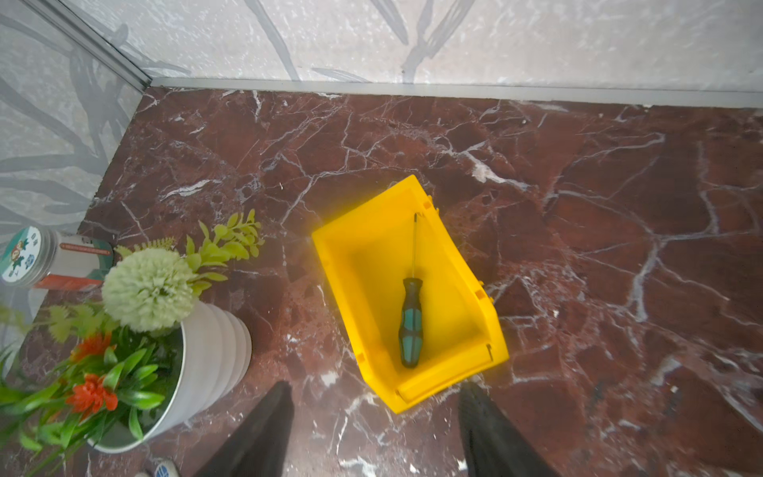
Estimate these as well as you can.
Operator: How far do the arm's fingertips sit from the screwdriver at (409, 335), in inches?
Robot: 7.4
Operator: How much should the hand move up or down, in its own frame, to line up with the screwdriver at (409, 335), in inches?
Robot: down: 4.6
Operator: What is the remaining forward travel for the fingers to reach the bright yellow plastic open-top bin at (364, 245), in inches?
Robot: 9.3
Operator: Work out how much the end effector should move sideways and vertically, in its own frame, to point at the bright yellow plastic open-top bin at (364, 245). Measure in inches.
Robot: left: 0.6 / down: 2.8
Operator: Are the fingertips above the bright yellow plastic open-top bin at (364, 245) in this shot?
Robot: no
